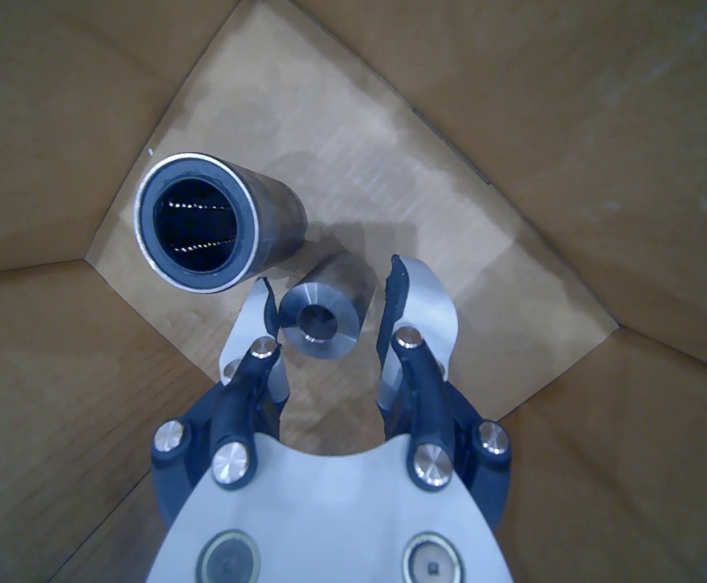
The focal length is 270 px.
**what is distance of the box walls at <554, 105> to the camera
Answer in a sentence.**
As far as I can tell, the box walls at <554, 105> are 6.8 centimeters from the camera.

**Quick check: how far is the surface at <561, 155> from the box walls at <554, 105>? Answer in a sentence.**
The estimated distance from the box walls at <554, 105> to the surface at <561, 155> is 2.0 centimeters.

**From where this photo was taken, how far away is the surface at <187, 246>? Answer in a sentence.**
From the viewpoint of this photo, the surface at <187, 246> is 10.3 centimeters away.

**What's the distance between the surface at <187, 246> and the surface at <373, 184>? Answer in a sentence.**
Between the surface at <187, 246> and the surface at <373, 184>, the distance is 9.8 centimeters.

**Length of the straight line joining the surface at <158, 213> and the surface at <552, 307>? Answer in a sentence.**
Going straight from the surface at <158, 213> to the surface at <552, 307> covers 20.1 centimeters.

**I'd like the distance from the camera to the surface at <373, 184>. Answer in a sentence.**
The distance between the lens and the surface at <373, 184> is 14.6 centimeters.

**Range to the surface at <561, 155>? Answer in a sentence.**
The camera sees the surface at <561, 155> at a depth of 8.3 centimeters.

